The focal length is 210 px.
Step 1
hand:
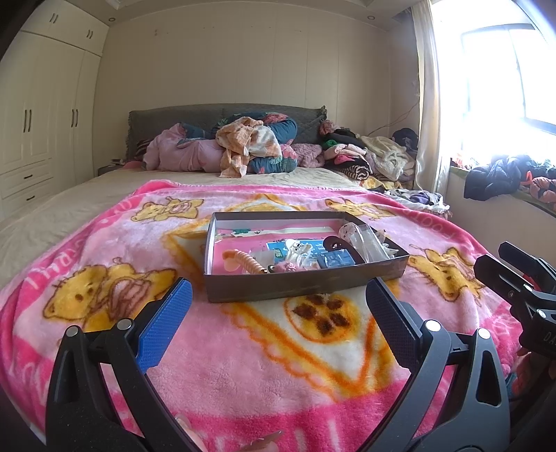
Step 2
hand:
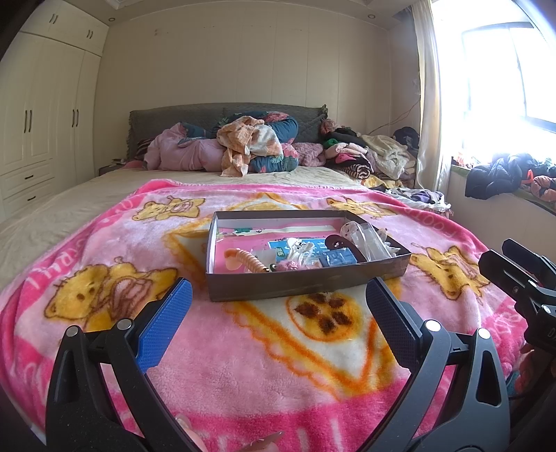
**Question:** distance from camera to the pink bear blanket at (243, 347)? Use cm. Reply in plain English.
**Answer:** Close to 17.9 centimetres.

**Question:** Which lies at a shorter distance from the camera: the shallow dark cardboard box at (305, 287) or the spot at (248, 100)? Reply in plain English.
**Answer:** It's the shallow dark cardboard box at (305, 287).

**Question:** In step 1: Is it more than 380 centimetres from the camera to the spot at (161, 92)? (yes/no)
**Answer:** No

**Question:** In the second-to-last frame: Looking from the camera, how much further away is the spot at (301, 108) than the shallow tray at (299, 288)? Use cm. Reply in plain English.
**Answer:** The spot at (301, 108) is 185.4 centimetres farther back.

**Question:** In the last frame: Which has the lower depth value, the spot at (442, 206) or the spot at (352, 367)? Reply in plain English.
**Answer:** Going with the spot at (352, 367).

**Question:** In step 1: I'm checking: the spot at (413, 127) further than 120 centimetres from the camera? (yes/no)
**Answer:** Yes

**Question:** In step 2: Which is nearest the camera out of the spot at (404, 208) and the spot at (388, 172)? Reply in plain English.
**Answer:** The spot at (404, 208), it seems.

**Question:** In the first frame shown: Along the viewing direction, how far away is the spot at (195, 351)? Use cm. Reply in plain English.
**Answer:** 16.4 centimetres, roughly.

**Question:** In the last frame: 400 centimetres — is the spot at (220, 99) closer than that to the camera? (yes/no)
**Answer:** Yes

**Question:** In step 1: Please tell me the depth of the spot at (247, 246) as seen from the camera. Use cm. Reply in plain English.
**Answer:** About 37.2 centimetres.

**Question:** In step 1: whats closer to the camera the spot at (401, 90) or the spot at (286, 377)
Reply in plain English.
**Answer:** The spot at (286, 377) is closer to the camera.

